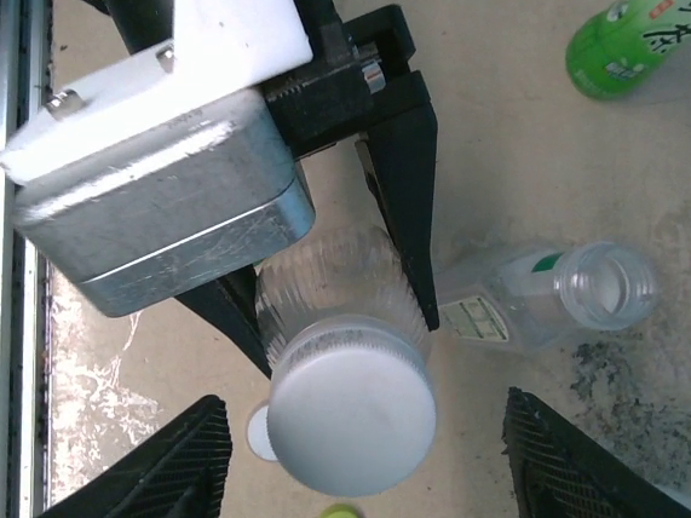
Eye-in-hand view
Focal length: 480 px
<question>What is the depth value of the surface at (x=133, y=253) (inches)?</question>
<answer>About 2.9 inches</answer>
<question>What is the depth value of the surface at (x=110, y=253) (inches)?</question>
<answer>About 2.9 inches</answer>
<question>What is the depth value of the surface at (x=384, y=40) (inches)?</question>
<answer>About 5.0 inches</answer>
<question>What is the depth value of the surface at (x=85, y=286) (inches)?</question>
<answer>About 3.0 inches</answer>
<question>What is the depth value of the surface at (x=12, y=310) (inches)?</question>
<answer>About 12.1 inches</answer>
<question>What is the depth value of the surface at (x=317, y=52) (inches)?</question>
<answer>About 2.9 inches</answer>
